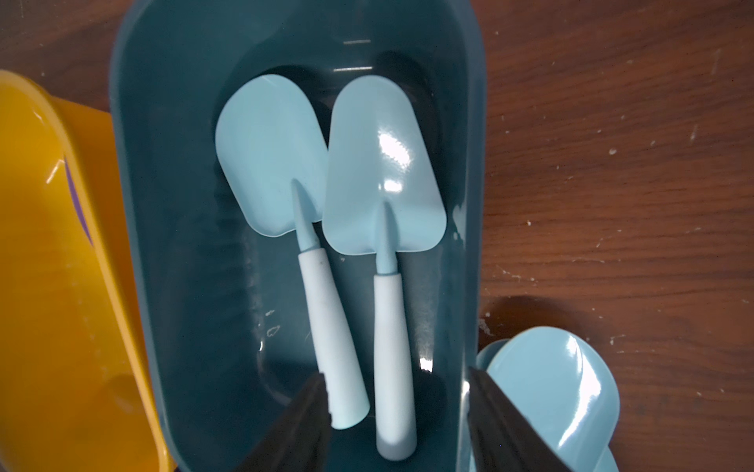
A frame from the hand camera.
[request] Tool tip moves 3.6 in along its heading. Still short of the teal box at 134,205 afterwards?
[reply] No
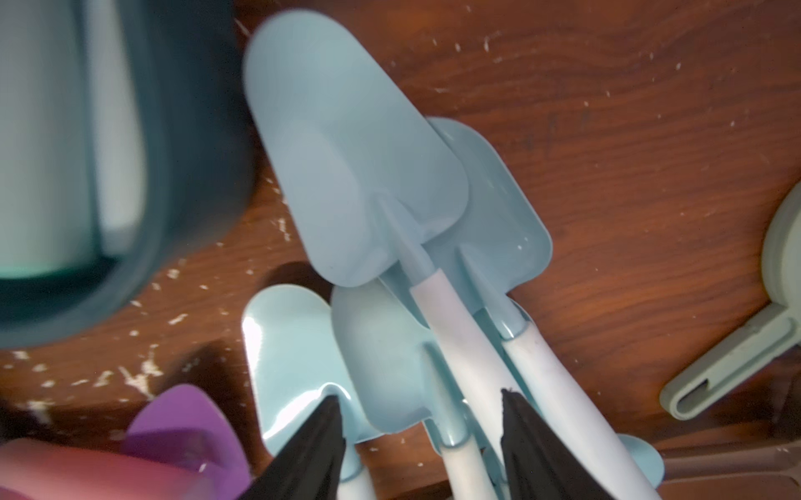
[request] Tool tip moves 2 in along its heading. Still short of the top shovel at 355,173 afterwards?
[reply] Yes
